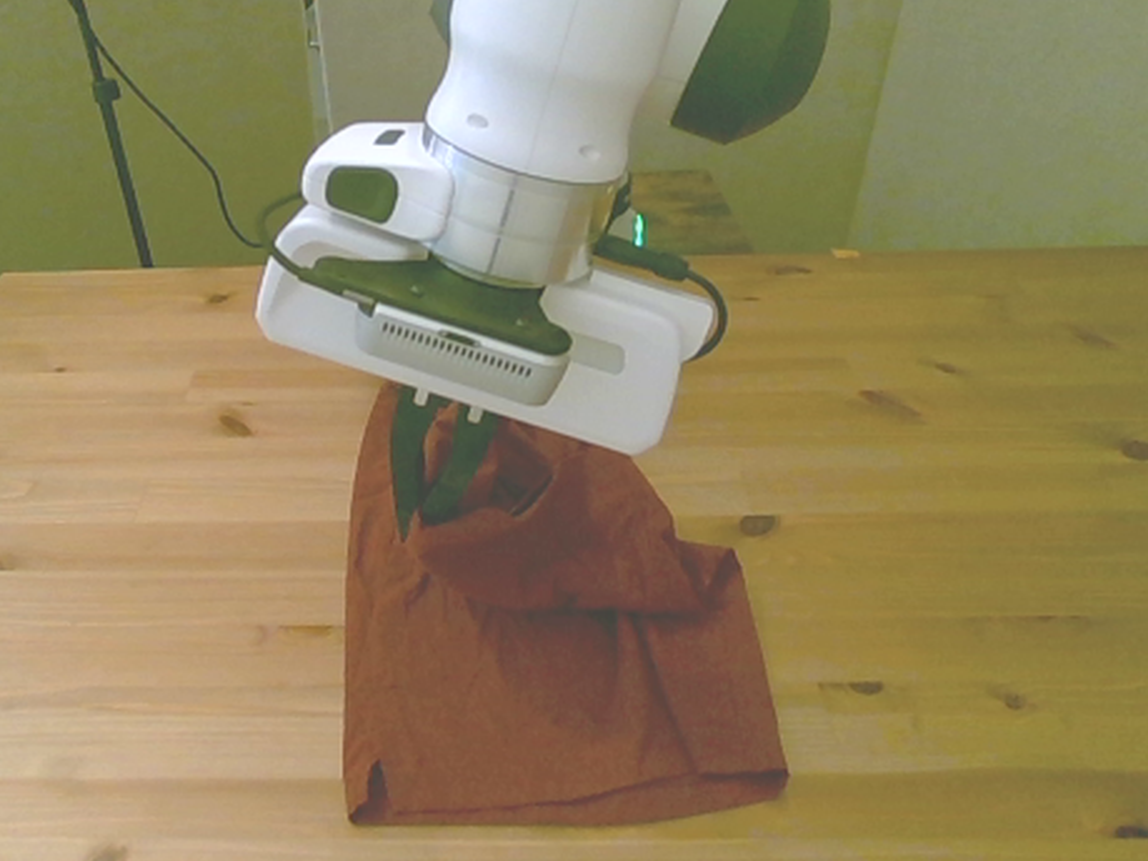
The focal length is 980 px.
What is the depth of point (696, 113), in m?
0.462
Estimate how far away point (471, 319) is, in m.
0.448
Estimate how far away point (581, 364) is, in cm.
44.7
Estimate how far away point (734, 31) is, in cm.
43.3
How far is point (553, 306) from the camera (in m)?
0.437
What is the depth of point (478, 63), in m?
0.383
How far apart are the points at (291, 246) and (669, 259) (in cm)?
17.0
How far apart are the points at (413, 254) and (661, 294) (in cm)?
11.3
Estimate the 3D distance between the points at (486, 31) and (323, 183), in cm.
9.6
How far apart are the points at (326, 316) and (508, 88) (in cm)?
14.5
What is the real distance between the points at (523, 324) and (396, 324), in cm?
6.0
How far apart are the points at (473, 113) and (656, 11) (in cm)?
7.8
